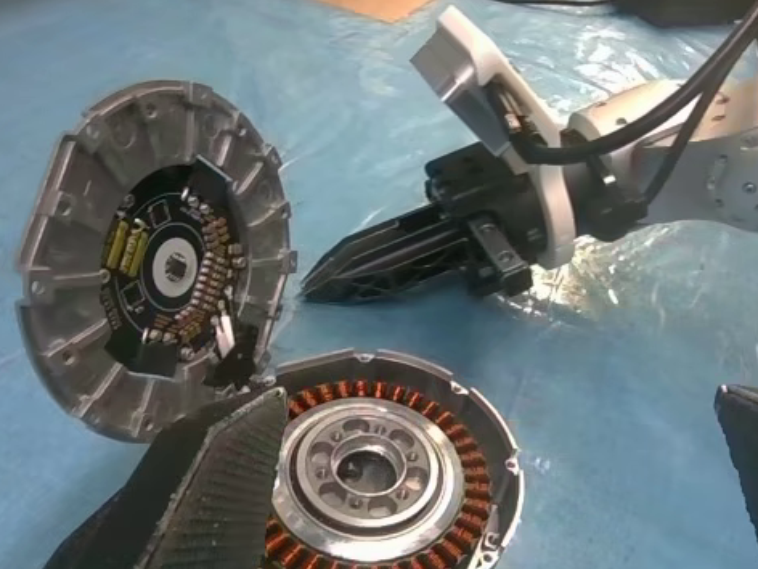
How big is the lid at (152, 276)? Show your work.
Physical span ≈ 9.0 cm
Edge pixels: (105, 432), (210, 86)
Span in the image = √((210 - 105)² + (432 - 86)²) = 362 px
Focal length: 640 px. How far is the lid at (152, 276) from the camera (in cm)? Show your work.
Distance from the camera = focal length · physical span / span in the image = 640 · 9.0 / 362 = 15.9 cm
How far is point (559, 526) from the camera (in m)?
0.220
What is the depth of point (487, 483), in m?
0.199
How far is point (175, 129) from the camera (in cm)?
15.4
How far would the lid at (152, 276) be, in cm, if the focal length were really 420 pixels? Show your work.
Distance from the camera = focal length · physical span / span in the image = 420 · 9.0 / 362 = 10.4 cm
